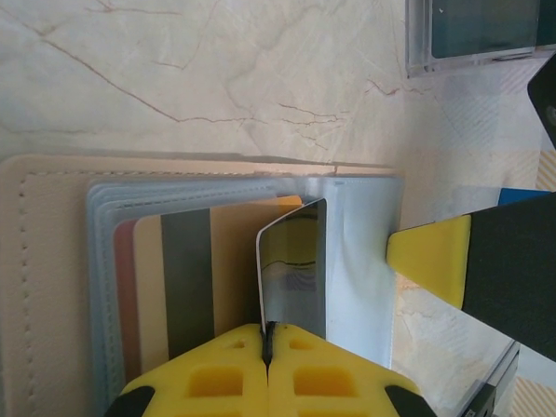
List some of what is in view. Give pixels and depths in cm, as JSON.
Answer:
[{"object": "open card holder", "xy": [38, 291], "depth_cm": 6.6}, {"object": "dark credit card", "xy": [294, 263], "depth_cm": 11.7}]

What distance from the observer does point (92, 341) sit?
0.246 feet

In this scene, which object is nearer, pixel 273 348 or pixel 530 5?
pixel 273 348

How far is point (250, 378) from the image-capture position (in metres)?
0.064

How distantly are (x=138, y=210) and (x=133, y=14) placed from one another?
4.1cm

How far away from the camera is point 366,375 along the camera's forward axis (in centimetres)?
6.6

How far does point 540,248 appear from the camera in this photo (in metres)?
0.124

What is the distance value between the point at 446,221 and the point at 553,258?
3.4cm

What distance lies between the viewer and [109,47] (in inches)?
2.80

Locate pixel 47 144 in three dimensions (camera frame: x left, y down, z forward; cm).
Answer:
(4.2, -1.2, 6.5)

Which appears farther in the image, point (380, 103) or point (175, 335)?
point (380, 103)

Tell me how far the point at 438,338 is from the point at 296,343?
0.709 feet

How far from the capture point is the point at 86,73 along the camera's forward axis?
69 millimetres

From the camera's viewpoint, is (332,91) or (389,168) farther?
(389,168)

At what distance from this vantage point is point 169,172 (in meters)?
0.084

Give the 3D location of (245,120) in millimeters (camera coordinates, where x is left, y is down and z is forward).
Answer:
(9, -24, 100)

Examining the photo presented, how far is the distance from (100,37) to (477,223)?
13.0cm

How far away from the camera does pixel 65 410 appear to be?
0.237 ft
